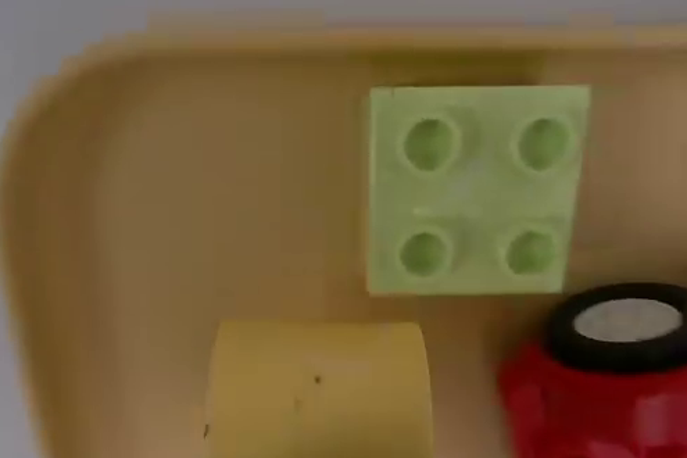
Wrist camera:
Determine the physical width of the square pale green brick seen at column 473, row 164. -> ~3.2 cm
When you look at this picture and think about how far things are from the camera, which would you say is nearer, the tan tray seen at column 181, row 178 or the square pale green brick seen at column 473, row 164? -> the square pale green brick
